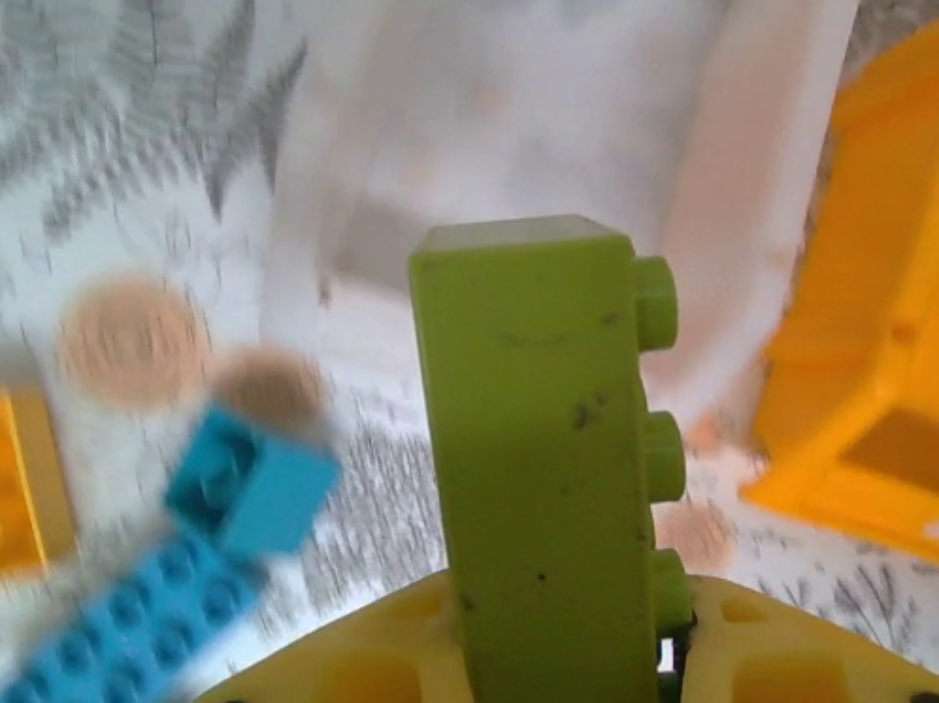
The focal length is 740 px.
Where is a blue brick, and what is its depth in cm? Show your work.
Position in the image: (97, 681)
Edges: (90, 605), (171, 686)
Apparent size = √((171 − 90)² + (686 − 605)²) = 115 px
Physical size ≈ 3.1 cm
Distance = focal length × physical size / apparent size = 740 × 3.1 / 115 = 19.9 cm
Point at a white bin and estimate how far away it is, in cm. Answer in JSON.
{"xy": [617, 59], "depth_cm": 25.2}
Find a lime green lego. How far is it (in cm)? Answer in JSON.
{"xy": [542, 310], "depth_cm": 6.4}
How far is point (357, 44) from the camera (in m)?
0.158
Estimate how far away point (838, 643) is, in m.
0.071
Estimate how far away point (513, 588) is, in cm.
6.9
